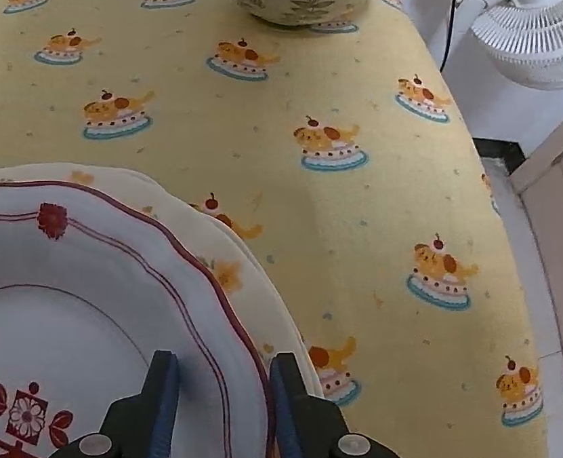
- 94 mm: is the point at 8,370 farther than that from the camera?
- yes
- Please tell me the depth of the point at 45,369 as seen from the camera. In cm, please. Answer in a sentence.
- Seen from the camera, the point at 45,369 lies at a depth of 12.6 cm.
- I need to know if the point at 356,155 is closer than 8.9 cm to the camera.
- no
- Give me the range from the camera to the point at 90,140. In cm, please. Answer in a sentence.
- Measured from the camera, the point at 90,140 is 19.8 cm away.
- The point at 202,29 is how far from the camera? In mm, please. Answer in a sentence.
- From the viewpoint of this photo, the point at 202,29 is 246 mm away.
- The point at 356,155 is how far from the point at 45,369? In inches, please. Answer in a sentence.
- In the real scene, the point at 45,369 and the point at 356,155 are separated by 7.1 in, point to point.
